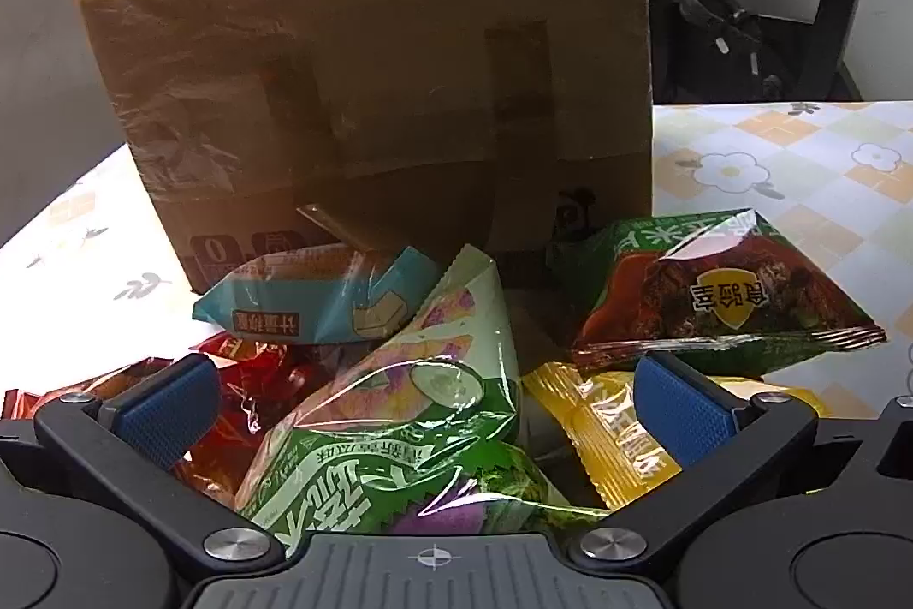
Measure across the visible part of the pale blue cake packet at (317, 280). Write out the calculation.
True size ≈ 4.7 cm
Endpoints: (316, 246), (319, 344)
Size in pixels = √((319 − 316)² + (344 − 246)²) = 98 px
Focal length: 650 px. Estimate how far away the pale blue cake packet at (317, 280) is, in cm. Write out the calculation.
Distance = focal length × true size ÷ size in pixels = 650 × 4.7 ÷ 98 = 31.2 cm
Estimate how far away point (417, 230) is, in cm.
35.5
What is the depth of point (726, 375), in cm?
22.4
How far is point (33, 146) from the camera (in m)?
1.120
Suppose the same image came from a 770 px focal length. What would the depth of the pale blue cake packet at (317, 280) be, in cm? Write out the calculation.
Distance = focal length × true size ÷ size in pixels = 770 × 4.7 ÷ 98 = 36.9 cm
